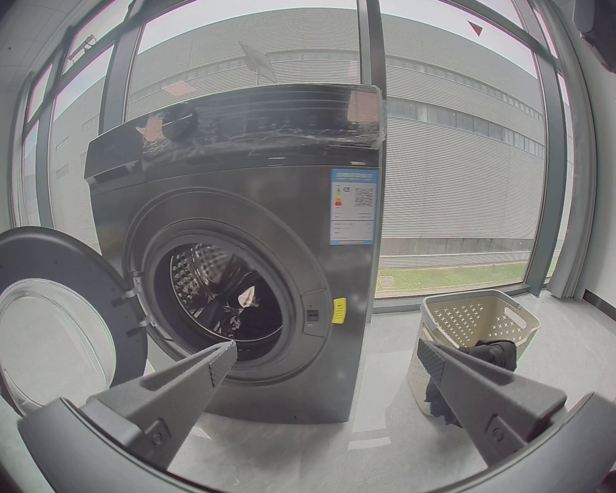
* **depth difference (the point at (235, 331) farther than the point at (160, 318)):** 12.1 cm
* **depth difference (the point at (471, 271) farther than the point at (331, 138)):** 77.0 cm
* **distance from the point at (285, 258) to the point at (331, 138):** 19.0 cm
